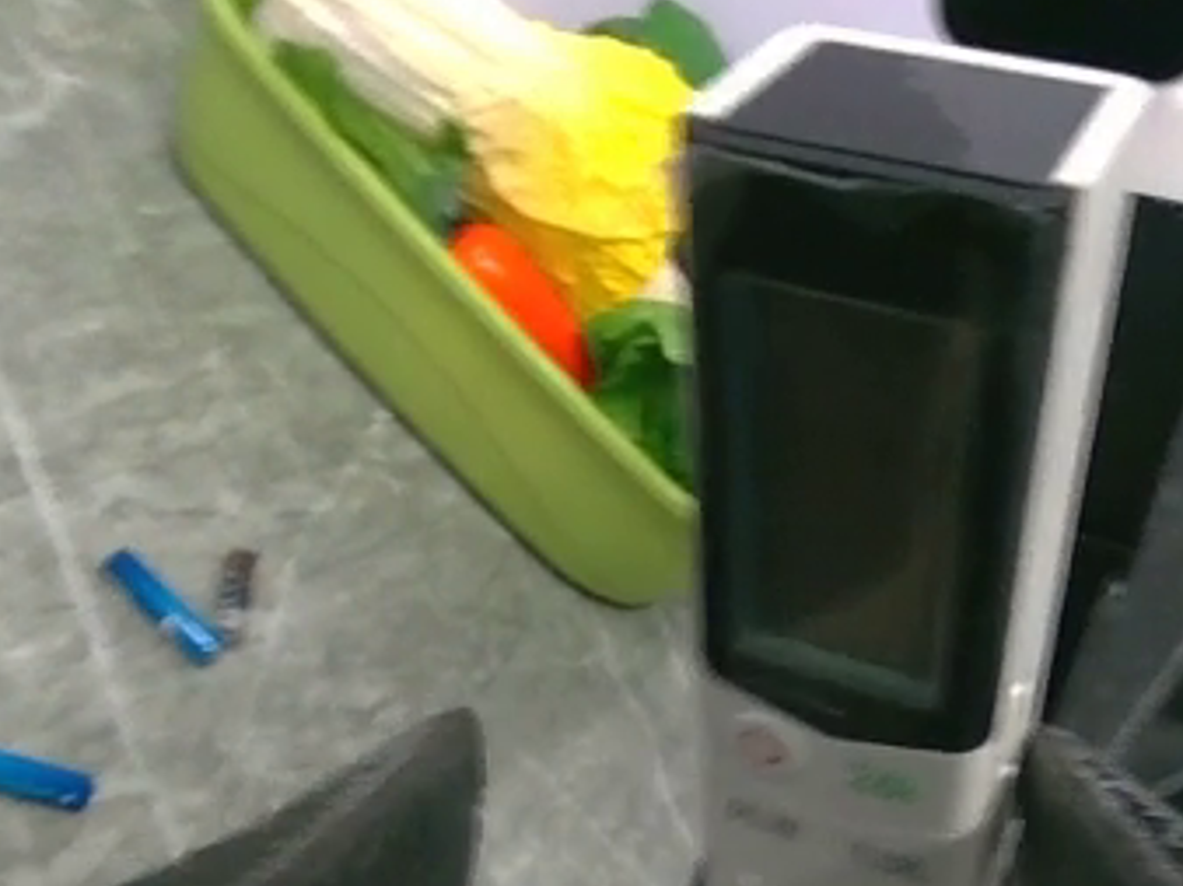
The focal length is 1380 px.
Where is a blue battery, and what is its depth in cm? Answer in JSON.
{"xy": [148, 590], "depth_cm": 42.2}
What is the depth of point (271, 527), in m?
0.492
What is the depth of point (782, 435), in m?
0.111
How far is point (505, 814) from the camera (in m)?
0.484
